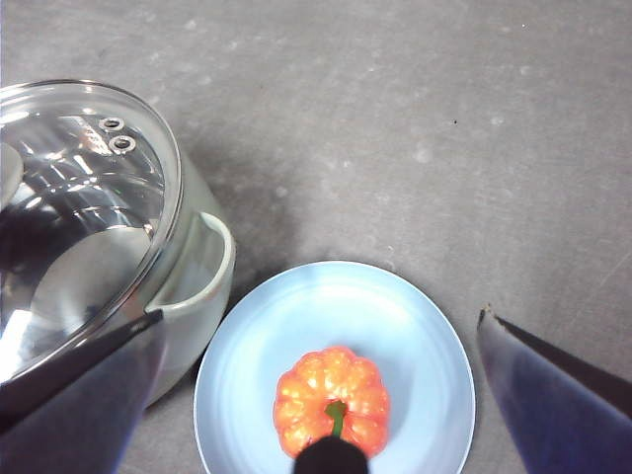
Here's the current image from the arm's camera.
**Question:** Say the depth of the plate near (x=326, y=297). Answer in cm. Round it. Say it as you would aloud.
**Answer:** thirty-seven centimetres

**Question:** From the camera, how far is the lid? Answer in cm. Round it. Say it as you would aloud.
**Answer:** thirty-eight centimetres

